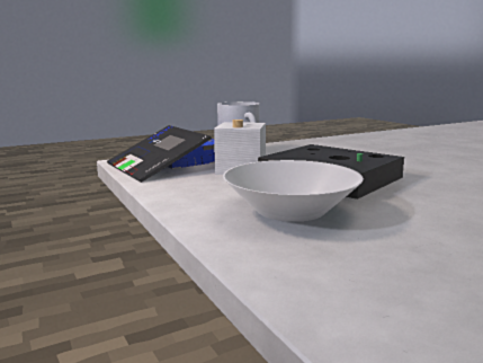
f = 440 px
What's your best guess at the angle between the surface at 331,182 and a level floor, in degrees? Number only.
47
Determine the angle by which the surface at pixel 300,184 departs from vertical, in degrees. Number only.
44
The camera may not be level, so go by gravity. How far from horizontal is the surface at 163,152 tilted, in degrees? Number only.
24
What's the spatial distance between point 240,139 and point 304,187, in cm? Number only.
15
